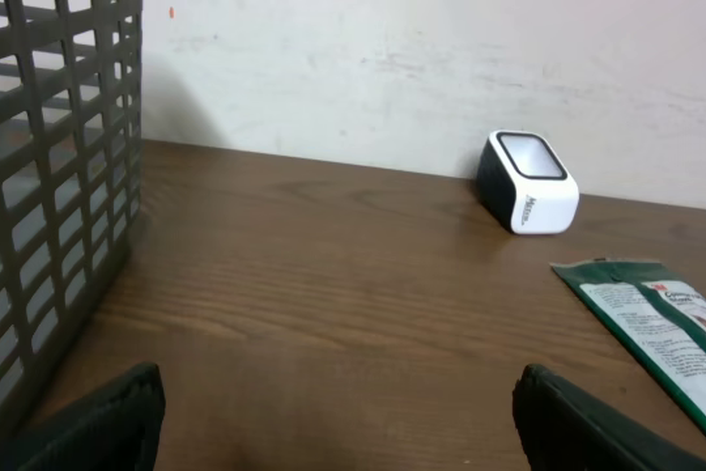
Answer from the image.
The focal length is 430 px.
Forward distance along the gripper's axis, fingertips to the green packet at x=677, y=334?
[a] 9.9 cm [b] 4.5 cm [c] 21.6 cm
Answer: c
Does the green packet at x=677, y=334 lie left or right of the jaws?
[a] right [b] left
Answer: a
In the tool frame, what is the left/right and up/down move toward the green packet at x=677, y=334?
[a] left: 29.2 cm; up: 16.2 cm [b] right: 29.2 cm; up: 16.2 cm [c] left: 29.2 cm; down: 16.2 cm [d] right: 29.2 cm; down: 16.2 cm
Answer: d
